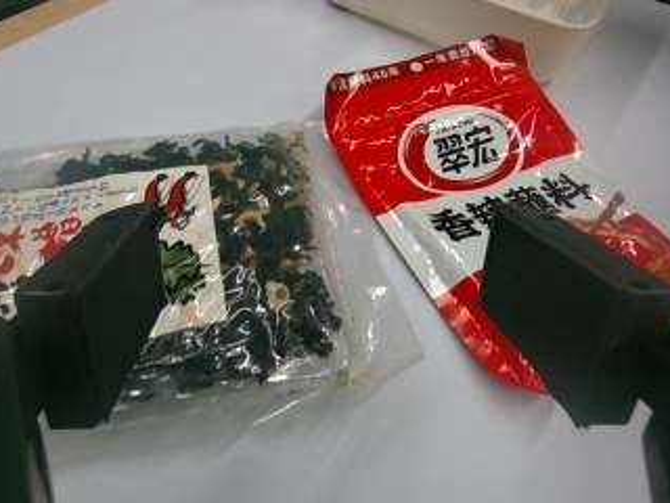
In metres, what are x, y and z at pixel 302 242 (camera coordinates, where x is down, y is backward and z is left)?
(-0.005, -0.225, 0.016)

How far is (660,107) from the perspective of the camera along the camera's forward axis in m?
0.37

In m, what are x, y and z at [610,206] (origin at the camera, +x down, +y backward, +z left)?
(-0.026, -0.279, -0.160)

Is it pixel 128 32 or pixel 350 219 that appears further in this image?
pixel 128 32

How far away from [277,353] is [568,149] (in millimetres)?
238

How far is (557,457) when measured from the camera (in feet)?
0.66

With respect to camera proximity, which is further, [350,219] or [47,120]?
[47,120]

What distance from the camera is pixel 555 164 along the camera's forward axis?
0.992ft

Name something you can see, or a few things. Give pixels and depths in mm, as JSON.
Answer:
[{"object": "bag", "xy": [482, 170], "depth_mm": 295}]

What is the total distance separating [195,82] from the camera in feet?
1.06

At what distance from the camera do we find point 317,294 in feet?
0.68

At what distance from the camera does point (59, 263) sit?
0.246ft

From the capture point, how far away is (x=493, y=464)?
0.20 metres

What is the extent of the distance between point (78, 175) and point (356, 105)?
17.2cm

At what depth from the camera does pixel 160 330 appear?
0.600ft

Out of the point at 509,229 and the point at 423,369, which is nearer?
the point at 509,229

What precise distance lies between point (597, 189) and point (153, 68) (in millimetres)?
312

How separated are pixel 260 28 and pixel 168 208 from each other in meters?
0.23
